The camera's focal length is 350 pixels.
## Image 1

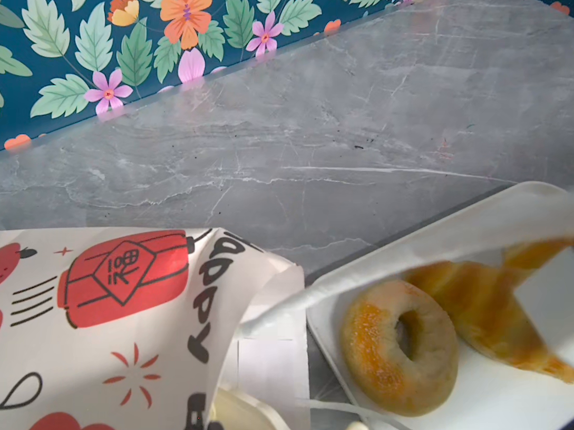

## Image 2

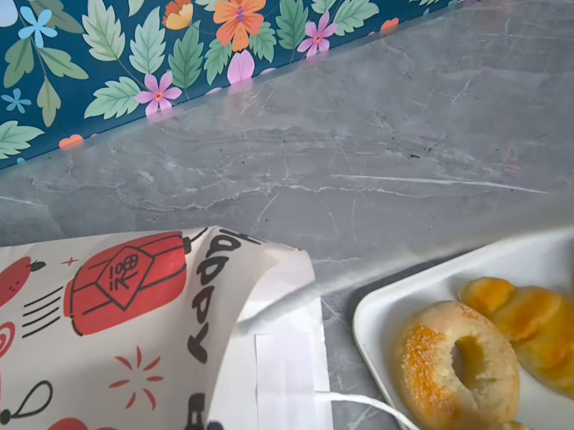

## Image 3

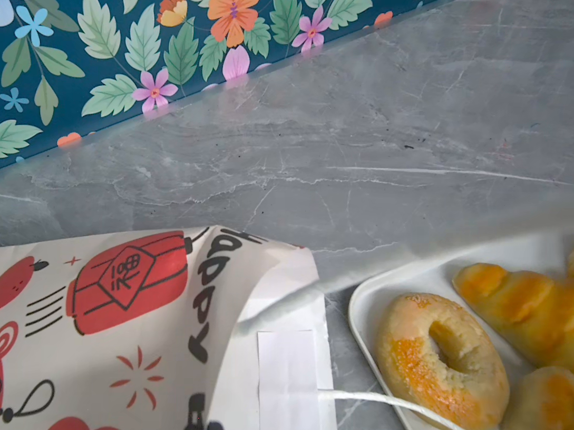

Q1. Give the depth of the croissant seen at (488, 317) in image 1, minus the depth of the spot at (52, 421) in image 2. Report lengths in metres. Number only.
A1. 0.197

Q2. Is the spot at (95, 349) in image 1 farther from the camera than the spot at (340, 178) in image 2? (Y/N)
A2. N

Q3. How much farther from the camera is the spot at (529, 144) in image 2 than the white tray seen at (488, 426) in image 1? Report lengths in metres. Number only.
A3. 0.176

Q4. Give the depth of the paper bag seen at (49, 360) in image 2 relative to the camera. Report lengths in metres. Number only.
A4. 0.126

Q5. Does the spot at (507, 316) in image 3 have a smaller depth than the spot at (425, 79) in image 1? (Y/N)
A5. Y

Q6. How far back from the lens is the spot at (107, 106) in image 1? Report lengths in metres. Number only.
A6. 0.448

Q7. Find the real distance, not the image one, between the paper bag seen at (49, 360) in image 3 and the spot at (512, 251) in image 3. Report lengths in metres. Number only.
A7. 0.390

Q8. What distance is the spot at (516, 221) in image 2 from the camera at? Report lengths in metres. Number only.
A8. 0.407

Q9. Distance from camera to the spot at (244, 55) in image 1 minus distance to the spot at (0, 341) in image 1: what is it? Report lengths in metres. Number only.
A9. 0.423

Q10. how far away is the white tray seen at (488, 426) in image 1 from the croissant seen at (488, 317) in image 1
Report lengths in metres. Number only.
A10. 0.076

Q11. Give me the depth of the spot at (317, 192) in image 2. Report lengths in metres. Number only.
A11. 0.404

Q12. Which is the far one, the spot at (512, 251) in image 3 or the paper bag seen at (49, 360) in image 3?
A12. spot at (512, 251) in image 3

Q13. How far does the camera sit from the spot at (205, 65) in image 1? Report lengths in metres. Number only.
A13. 0.511

